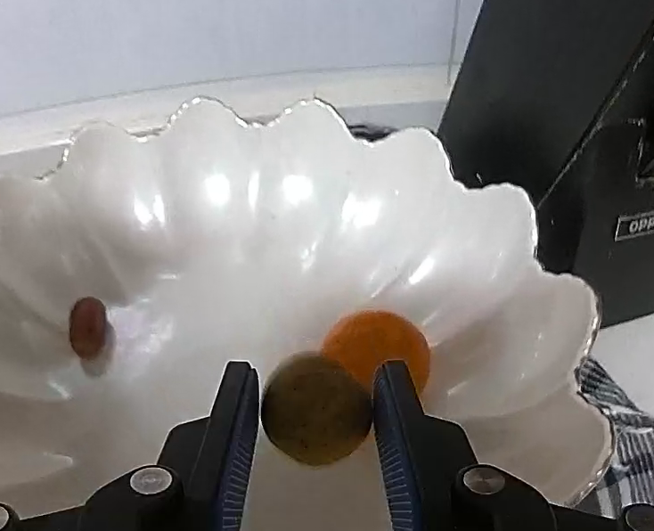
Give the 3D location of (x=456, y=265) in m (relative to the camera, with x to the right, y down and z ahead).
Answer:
(0.060, 0.001, 0.249)

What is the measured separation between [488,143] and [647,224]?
9.2 cm

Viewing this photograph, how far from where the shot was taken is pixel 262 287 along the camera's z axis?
0.900 feet

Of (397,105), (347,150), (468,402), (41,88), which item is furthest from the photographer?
(397,105)

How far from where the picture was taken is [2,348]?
220 millimetres

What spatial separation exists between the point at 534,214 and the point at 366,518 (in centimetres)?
14.2

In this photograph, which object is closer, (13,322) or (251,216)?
(13,322)

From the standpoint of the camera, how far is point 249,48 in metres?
0.32

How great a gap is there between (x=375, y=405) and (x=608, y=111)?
0.475 feet

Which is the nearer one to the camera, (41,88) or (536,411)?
(536,411)

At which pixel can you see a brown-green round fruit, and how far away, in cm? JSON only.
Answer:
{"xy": [316, 410], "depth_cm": 11.4}

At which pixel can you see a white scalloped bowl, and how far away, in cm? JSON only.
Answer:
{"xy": [253, 185], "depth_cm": 28.9}

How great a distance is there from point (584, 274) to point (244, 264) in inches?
6.62

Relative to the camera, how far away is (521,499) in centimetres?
7.1

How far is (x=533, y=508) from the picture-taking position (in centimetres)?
6.8

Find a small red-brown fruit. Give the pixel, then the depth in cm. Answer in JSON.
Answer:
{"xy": [87, 325], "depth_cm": 24.0}

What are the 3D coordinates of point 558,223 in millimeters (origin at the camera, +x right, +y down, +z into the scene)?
(102, -18, 227)

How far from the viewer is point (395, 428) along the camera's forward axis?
9.4 centimetres

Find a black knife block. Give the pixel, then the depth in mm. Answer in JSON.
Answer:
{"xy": [619, 78], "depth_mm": 168}

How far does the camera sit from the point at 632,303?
0.26 meters

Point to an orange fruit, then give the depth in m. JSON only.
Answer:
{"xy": [383, 332], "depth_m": 0.213}

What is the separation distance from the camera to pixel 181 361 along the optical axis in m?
0.24
